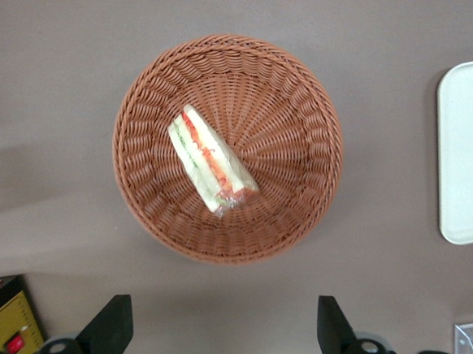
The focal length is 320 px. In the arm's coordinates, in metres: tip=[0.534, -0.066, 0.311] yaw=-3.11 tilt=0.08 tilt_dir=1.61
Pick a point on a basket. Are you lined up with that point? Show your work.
Basket: at (305, 179)
Where the gripper would land: (238, 205)
Error right in the picture ≈ 0.092 m
Error up in the picture ≈ 0.007 m
Picture right, in the arm's axes = (cos(yaw), sin(yaw)) = (cos(-3.11), sin(-3.11)) = (-1.000, -0.032)
Picture up, in the arm's axes = (-sin(yaw), cos(yaw)) = (0.032, -1.000)
Move = error right × picture right + error up × picture up = 0.092 × (-1.000, -0.032) + 0.007 × (0.032, -1.000) = (-0.092, -0.010) m
New position = tip + move = (0.534, -0.066) + (-0.092, -0.010) = (0.442, -0.076) m
Length of the move = √((-0.092)² + (-0.010)²) = 0.093 m
Lined up (within 0.02 m)? 0.093 ≥ 0.02, so no
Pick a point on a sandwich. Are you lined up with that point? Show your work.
Sandwich: at (212, 159)
Where the gripper would land: (238, 205)
Error right in the picture ≈ -0.030 m
Error up in the picture ≈ 0.047 m
Picture right, in the arm's axes = (cos(yaw), sin(yaw)) = (cos(-3.11), sin(-3.11)) = (-1.000, -0.032)
Picture up, in the arm's axes = (-sin(yaw), cos(yaw)) = (0.032, -1.000)
Move = error right × picture right + error up × picture up = -0.030 × (-1.000, -0.032) + 0.047 × (0.032, -1.000) = (0.032, -0.046) m
New position = tip + move = (0.534, -0.066) + (0.032, -0.046) = (0.566, -0.112) m
Length of the move = √(0.032² + (-0.046)²) = 0.056 m
Lined up (within 0.02 m)? 0.056 ≥ 0.02, so no
